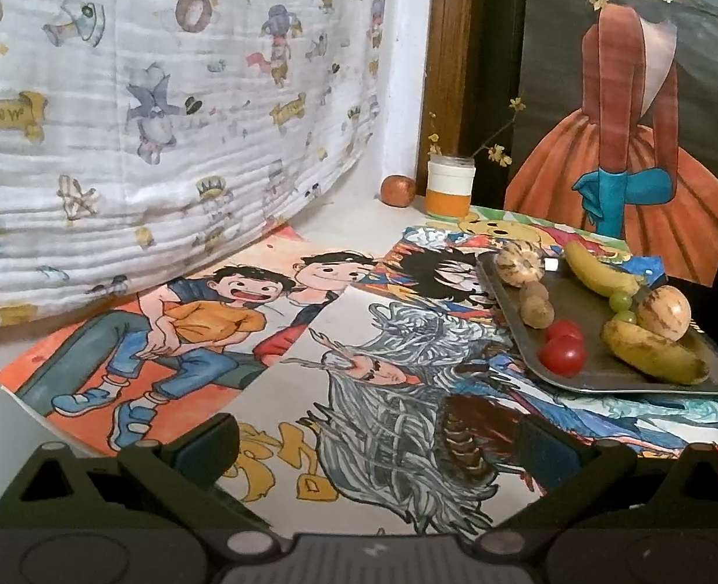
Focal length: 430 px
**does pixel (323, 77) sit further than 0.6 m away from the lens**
No.

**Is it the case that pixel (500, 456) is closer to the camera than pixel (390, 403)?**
Yes.

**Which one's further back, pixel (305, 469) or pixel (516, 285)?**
pixel (516, 285)

